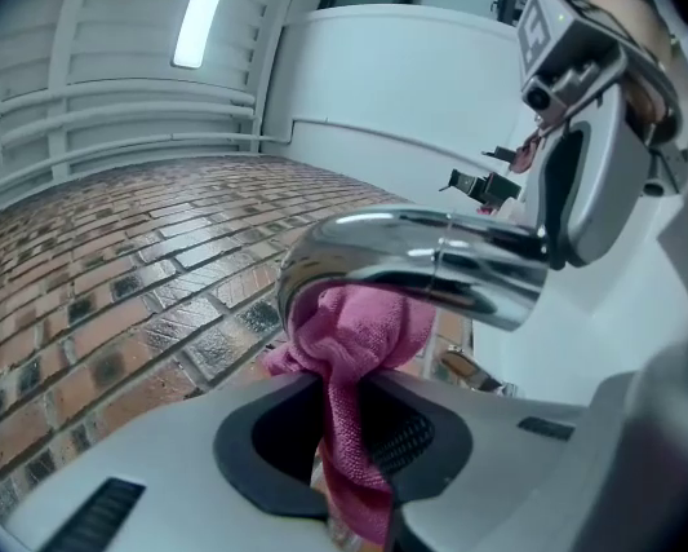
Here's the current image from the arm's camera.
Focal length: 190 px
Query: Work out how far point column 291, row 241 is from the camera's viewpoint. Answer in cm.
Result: Its depth is about 41.2 cm.
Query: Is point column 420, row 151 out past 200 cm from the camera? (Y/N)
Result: N
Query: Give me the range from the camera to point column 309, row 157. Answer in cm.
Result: Looks like 152.1 cm.
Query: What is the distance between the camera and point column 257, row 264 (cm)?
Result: About 31.8 cm.
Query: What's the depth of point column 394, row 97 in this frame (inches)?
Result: It's roughly 40.2 in from the lens.
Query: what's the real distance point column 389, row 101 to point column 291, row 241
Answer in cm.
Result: It comes to 136.4 cm.
